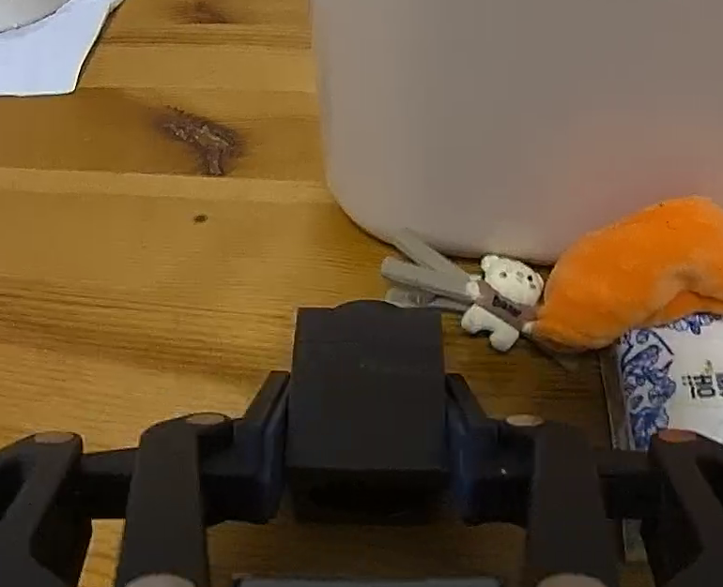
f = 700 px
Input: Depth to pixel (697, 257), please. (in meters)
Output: ~0.145 meters
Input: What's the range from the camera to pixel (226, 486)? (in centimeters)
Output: ~10.3 centimeters
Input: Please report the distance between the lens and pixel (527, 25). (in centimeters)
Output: ~13.2 centimeters
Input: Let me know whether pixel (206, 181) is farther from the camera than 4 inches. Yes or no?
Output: Yes
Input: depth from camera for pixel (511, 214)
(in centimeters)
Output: ~18.3 centimeters
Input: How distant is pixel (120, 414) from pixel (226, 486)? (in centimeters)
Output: ~8.0 centimeters
